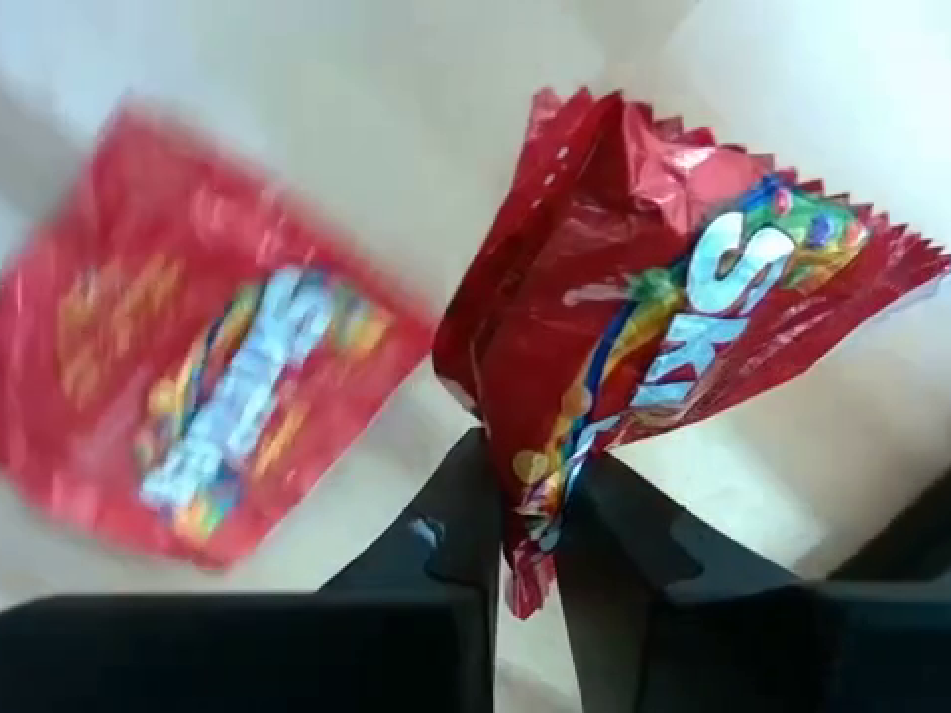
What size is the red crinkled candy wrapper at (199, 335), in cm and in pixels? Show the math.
Actual size ≈ 8.5 cm
Edge pixels: (67, 522), (294, 201)
Size in pixels = √((294 − 67)² + (522 − 201)²) = 393 px
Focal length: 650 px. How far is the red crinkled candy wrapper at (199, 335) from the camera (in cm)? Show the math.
Distance = focal length × actual size / size in pixels = 650 × 8.5 / 393 = 14.1 cm
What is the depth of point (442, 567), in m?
0.061
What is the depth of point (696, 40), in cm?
13.2
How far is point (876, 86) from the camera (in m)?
0.141
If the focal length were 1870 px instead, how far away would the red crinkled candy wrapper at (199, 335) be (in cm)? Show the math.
Distance = focal length × actual size / size in pixels = 1870 × 8.5 / 393 = 40.4 cm
